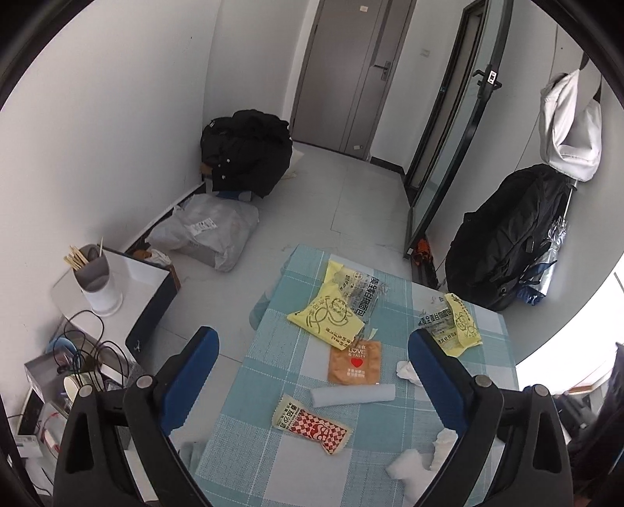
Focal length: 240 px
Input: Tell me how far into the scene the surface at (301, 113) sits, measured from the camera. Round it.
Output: about 215 cm
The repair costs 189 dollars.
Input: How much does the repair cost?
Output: 189 dollars
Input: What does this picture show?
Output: It shows a small room with packets and wrappers on a cloth-covered table, seen from above a gripper with two jaws.
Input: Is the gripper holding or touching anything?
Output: It doesn't appear to be holding anything.
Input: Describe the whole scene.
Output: A table with a checked cloth holds several packets, wrappers and crumpled white pieces, with a gripper's open jaws in front of it. To the left are a small white surface with a cup of sticks and a box of cables, and bags are piled on the pale floor by the wall. A grey door is at the back, and a black bag and a white bag hang on the right.
